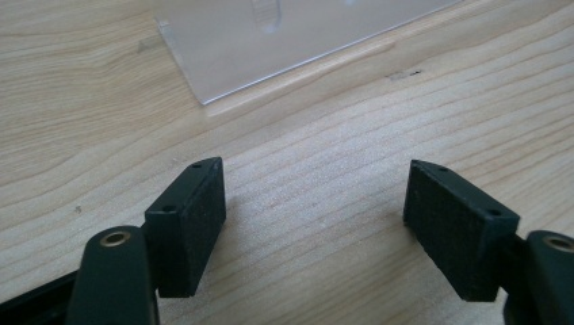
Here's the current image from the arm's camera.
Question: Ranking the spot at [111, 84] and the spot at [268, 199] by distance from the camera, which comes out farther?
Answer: the spot at [111, 84]

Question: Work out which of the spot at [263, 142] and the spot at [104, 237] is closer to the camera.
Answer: the spot at [104, 237]

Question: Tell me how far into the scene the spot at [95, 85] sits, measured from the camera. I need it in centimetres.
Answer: 18.5 cm

